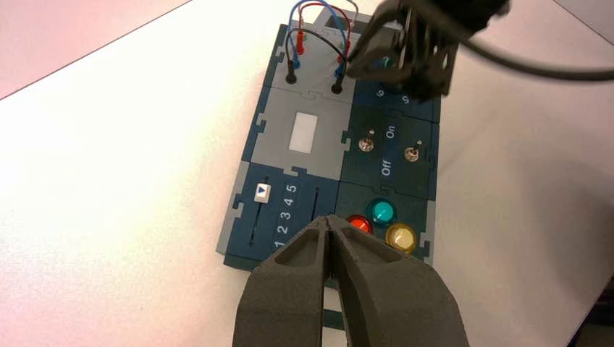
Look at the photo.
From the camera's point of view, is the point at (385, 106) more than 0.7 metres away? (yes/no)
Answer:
no
